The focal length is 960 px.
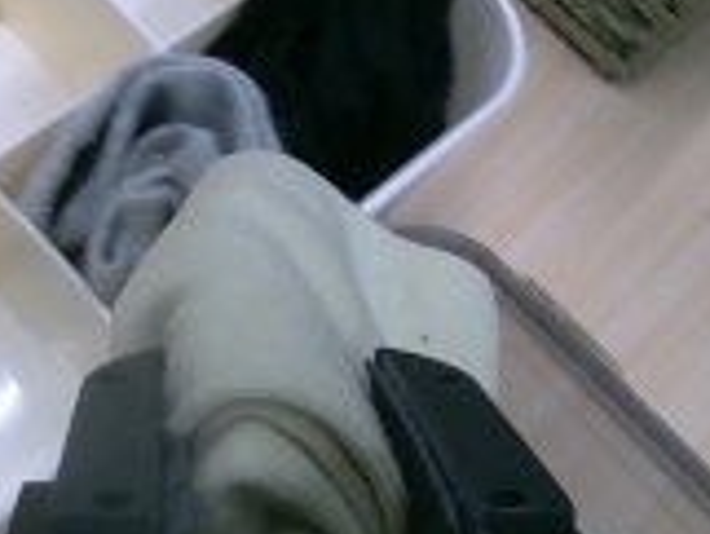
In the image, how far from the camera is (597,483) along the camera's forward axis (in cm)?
28.0

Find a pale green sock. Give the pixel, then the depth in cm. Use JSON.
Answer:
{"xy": [284, 483], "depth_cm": 8.3}

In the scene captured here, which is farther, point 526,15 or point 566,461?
point 526,15

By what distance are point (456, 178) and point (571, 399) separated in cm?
7.6

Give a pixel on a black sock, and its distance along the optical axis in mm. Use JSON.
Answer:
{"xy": [350, 28], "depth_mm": 227}

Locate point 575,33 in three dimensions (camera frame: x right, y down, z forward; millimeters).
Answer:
(70, -77, 346)

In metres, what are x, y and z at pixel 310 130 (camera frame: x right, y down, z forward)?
(-0.011, -0.030, 0.220)

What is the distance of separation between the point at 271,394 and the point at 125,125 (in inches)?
4.93

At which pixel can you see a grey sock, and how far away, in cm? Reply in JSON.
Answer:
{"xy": [143, 165], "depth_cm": 19.9}

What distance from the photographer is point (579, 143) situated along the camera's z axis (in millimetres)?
335

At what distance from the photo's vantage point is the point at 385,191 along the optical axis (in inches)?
7.93

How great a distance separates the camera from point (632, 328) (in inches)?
12.20

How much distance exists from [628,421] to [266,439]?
22.8cm

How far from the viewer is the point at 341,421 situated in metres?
0.087

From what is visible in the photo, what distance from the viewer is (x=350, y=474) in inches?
3.42

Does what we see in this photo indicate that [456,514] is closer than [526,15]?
Yes

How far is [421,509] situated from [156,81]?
13.8 centimetres

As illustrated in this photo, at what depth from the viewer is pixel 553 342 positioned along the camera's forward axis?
0.296m

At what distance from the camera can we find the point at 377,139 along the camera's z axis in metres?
0.221

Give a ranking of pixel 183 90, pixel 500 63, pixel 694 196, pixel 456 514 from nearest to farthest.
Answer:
pixel 456 514 < pixel 183 90 < pixel 500 63 < pixel 694 196
